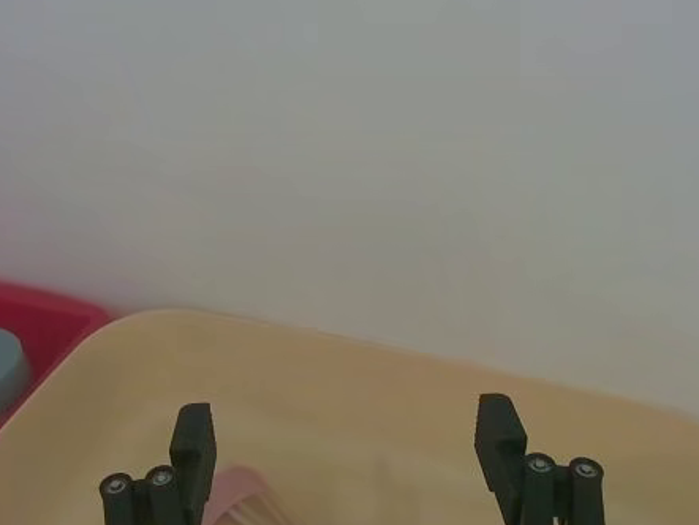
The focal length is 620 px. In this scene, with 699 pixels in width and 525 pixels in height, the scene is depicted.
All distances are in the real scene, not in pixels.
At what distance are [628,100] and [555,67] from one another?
0.031m

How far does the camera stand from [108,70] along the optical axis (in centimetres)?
30.1

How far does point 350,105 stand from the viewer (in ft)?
0.923

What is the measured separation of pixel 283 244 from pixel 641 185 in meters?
0.172

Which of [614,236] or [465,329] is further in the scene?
[465,329]

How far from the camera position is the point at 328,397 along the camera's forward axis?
36.4cm

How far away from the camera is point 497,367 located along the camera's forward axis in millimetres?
339

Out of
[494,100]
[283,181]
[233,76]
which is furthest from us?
[283,181]

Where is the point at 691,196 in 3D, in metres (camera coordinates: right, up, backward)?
(0.143, 0.027, -0.267)

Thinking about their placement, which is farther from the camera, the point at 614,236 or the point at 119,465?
the point at 119,465

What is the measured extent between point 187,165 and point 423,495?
8.71 inches

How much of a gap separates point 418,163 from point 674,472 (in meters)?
0.212

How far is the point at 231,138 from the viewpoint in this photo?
0.305m

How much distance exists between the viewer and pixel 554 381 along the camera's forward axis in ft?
1.090

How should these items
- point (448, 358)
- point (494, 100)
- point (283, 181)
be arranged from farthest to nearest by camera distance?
point (448, 358), point (283, 181), point (494, 100)

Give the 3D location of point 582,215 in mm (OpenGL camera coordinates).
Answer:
(104, 20, -283)

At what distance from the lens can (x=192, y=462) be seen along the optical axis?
15.2 cm

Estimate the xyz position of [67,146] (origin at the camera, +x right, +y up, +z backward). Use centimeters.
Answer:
(-15.2, 6.2, -33.1)

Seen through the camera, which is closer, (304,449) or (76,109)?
(76,109)

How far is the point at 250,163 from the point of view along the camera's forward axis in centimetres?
31.1

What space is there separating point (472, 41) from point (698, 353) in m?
0.186

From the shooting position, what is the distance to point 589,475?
0.147 meters

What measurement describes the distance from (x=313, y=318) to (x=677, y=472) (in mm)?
210
